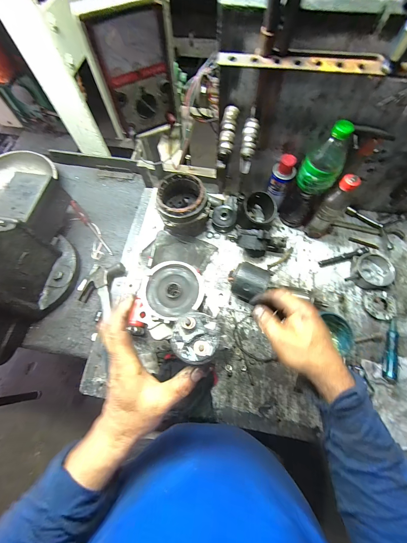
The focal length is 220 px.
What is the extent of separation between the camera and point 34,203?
542mm

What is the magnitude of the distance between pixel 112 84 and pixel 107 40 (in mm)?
50

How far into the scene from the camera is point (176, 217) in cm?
53.6

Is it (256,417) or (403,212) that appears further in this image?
(403,212)

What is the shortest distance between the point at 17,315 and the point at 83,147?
65.4cm

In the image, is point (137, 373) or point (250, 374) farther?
point (250, 374)

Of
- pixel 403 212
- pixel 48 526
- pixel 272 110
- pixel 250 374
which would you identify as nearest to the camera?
pixel 48 526

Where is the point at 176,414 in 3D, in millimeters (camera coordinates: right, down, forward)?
(-52, 278, 438)

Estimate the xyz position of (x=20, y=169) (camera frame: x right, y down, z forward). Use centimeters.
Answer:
(-61.6, -34.4, 75.8)

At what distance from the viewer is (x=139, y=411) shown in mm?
245

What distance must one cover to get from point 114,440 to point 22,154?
91.6 centimetres

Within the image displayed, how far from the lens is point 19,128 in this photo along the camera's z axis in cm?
121.5

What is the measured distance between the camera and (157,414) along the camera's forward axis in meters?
0.24

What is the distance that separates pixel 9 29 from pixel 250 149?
2.279 feet

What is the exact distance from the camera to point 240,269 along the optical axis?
50.9 centimetres

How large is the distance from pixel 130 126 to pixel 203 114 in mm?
171

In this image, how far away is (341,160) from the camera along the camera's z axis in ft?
1.44

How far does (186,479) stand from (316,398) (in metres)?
0.18

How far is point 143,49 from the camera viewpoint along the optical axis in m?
0.34

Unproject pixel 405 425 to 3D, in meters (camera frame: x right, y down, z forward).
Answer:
(0.397, 0.303, 0.440)

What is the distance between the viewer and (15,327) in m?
0.53

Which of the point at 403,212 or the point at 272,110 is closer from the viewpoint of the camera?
the point at 272,110

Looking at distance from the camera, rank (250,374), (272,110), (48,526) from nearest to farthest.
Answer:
(48,526)
(272,110)
(250,374)
